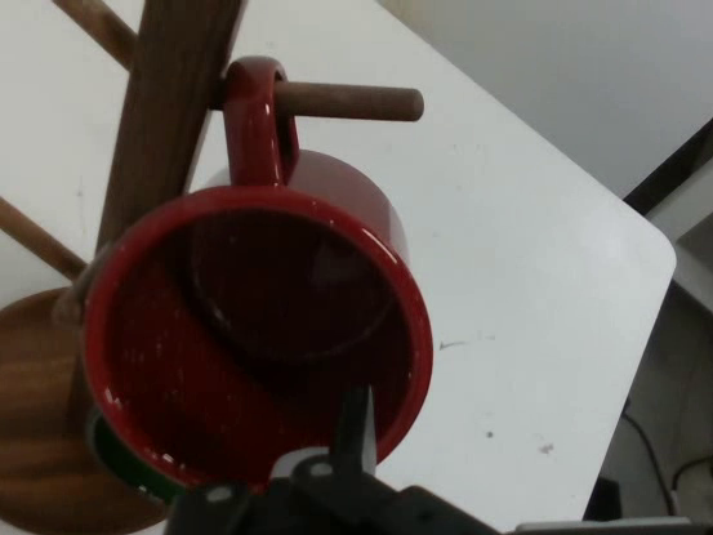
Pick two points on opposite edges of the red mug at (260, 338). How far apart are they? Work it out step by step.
Actual size ≈ 12.0 cm
Opposite edges: (171, 476), (365, 176)
Size in pixels = √((365 - 171)² + (476 - 176)²) = 357 px
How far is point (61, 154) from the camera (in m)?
0.497
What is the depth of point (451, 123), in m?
0.677
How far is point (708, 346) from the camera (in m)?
1.561
